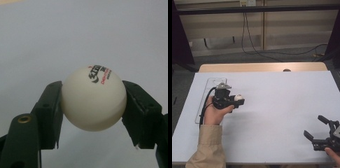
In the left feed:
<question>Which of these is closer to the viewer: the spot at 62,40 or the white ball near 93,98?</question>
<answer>The white ball near 93,98 is closer.</answer>
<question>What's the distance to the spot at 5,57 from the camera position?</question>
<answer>Roughly 8.4 inches from the viewpoint.</answer>
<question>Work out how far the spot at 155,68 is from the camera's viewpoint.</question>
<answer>The camera is 10.9 inches from the spot at 155,68.</answer>
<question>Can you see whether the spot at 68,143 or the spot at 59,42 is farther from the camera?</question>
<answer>Looks like the spot at 59,42.</answer>
